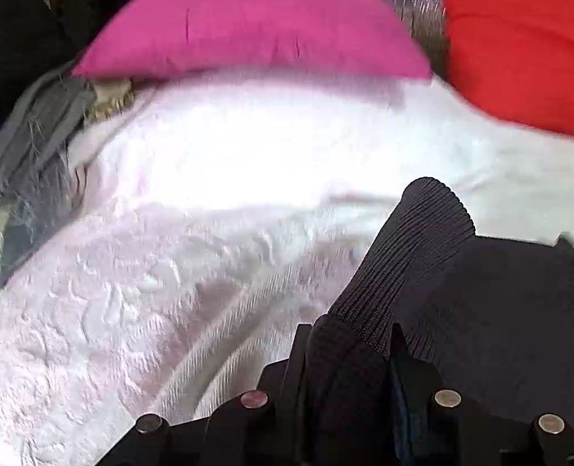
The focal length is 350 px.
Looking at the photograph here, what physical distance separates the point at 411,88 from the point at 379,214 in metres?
0.155

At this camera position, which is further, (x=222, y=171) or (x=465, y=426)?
(x=222, y=171)

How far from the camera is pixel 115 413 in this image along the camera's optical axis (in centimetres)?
17.7

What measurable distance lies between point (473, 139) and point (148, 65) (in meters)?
0.359

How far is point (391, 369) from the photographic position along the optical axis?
89 millimetres

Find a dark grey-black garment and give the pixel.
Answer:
(572, 337)

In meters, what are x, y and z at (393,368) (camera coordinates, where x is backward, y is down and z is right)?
(-0.089, 0.038, 0.029)

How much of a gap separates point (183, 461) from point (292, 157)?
28.7 centimetres

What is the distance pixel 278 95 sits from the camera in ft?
1.078

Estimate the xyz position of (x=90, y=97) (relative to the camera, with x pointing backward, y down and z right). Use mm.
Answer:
(-347, -162, -244)

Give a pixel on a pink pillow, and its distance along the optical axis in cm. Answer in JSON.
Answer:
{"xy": [251, 22], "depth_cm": 27.3}

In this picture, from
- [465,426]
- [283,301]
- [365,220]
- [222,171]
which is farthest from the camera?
[222,171]

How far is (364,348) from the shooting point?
9.9 centimetres

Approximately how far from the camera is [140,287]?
0.856 feet

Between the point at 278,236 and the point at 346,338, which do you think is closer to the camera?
the point at 346,338

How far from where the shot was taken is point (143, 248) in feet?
0.991

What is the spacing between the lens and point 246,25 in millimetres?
275

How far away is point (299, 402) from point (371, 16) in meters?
0.313

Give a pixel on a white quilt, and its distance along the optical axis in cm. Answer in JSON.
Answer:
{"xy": [234, 196], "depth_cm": 33.9}

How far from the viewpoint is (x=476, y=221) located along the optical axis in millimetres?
262

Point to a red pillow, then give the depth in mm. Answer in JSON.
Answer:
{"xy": [532, 50], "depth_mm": 415}
